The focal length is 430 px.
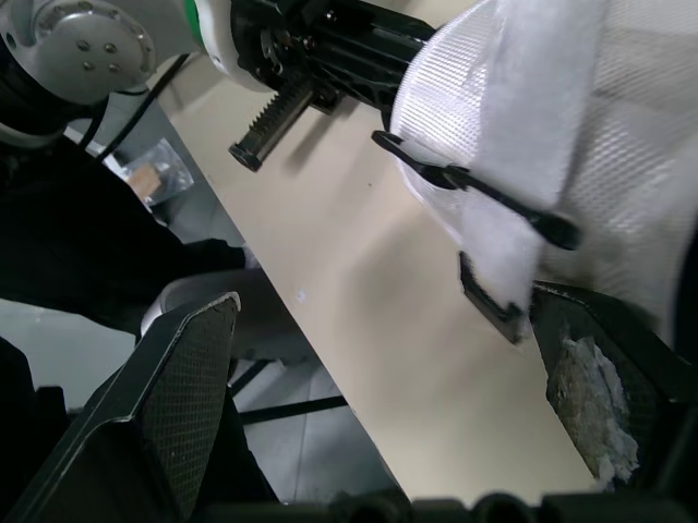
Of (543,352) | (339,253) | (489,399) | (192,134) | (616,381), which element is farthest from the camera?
(192,134)

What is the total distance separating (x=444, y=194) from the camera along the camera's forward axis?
4.38 inches

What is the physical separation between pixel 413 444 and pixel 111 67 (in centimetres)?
22.3

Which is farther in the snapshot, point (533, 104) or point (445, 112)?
point (445, 112)

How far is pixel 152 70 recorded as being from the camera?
0.733ft

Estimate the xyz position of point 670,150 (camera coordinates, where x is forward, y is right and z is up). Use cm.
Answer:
(7.3, 5.5, 2.0)

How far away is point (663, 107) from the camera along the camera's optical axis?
0.246ft

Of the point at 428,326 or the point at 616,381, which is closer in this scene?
the point at 616,381

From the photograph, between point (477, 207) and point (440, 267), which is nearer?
point (477, 207)

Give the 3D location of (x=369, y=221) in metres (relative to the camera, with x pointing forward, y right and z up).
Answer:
(0.186, 0.008, 0.018)

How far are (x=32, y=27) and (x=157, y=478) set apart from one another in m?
0.215

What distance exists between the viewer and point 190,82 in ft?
0.957

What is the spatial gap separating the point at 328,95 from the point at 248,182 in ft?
0.234

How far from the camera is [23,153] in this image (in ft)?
0.871

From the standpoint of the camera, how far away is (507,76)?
78 mm

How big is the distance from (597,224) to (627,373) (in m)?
0.030

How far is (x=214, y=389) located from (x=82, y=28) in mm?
191

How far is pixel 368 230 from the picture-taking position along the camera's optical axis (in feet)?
0.607

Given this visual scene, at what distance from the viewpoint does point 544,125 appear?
3.00 inches

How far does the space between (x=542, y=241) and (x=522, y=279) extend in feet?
0.034

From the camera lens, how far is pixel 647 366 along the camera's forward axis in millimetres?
62

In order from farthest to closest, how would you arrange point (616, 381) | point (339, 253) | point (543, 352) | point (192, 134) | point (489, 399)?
point (192, 134)
point (339, 253)
point (489, 399)
point (543, 352)
point (616, 381)

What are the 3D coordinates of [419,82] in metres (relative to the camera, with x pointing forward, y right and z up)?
(0.121, 0.019, 0.052)
